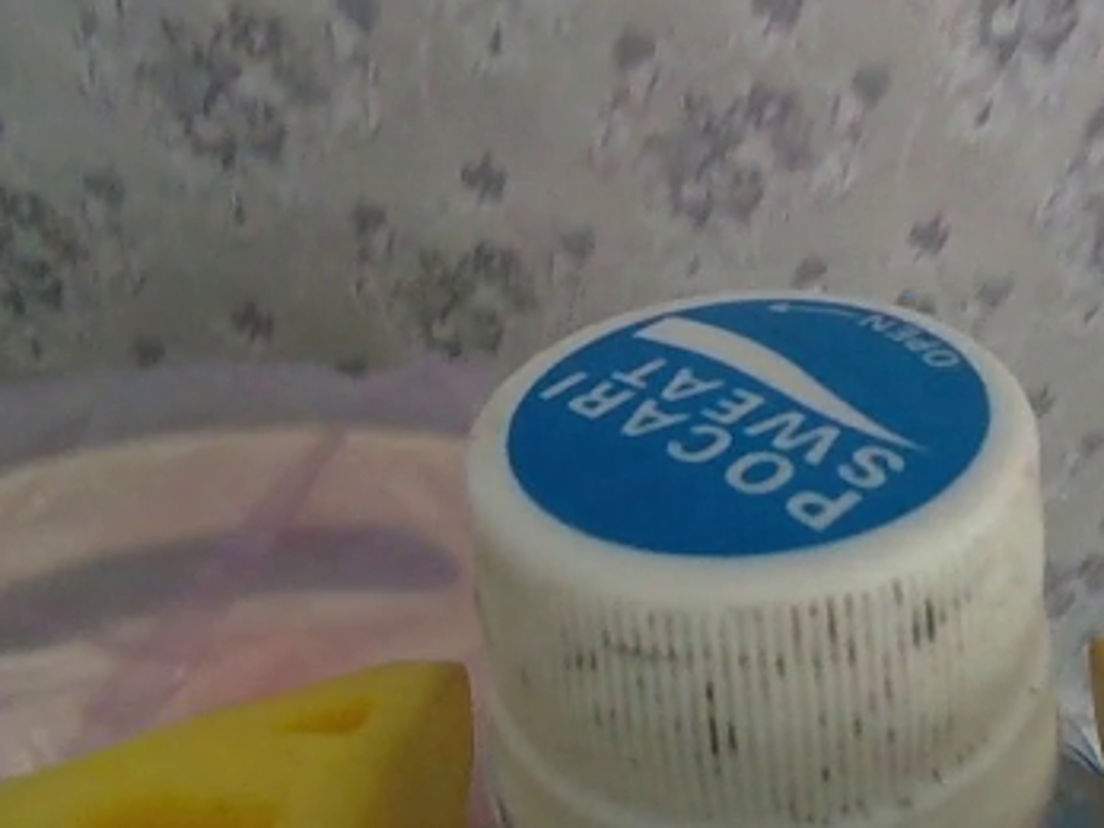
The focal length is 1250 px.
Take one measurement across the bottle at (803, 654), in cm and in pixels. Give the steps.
Real size ≈ 3.4 cm
Edge pixels: (488, 654), (1048, 654)
Size in pixels = 1048 − 488 = 560 px
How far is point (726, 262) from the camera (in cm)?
33.4
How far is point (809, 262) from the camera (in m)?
0.336
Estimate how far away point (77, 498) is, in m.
0.222
